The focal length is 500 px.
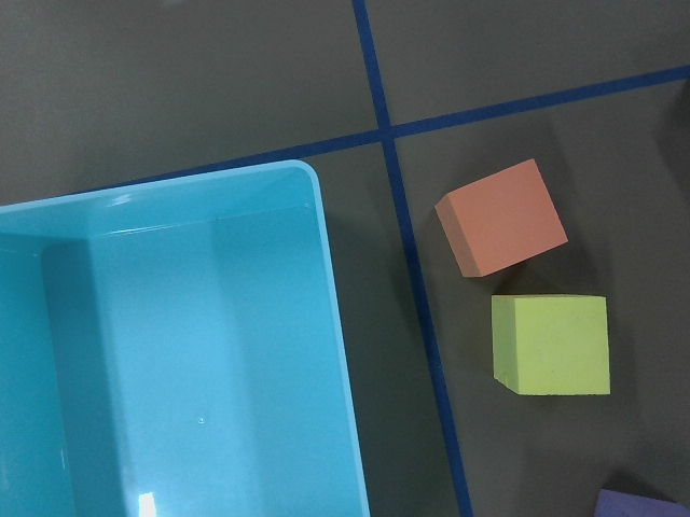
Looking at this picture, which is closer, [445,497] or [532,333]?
[532,333]

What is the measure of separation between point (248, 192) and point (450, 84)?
0.608 feet

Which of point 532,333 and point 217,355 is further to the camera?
point 217,355

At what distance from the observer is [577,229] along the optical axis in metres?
0.391

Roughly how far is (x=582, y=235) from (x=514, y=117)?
0.106 meters

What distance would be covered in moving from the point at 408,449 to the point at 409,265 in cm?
14.4

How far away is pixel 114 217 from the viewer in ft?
1.154

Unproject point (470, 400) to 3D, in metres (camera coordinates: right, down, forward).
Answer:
(0.098, 0.109, 0.390)

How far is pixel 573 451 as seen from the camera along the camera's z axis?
387mm

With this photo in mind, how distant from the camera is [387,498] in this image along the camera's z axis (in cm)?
39.0

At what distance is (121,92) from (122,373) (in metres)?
0.225

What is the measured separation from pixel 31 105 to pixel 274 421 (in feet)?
1.056

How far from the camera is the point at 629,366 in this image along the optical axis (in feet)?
1.272

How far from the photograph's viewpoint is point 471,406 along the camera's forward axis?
0.390m

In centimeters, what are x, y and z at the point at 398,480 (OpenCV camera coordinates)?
(4.2, 17.2, 39.0)

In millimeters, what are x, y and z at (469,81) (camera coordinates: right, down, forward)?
(99, -142, 397)

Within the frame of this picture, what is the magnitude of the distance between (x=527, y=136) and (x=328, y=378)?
247 mm

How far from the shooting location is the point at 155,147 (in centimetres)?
40.1

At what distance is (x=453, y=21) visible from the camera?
0.398 metres

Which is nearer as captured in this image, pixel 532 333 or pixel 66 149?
pixel 532 333

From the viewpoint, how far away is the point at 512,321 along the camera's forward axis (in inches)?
13.43
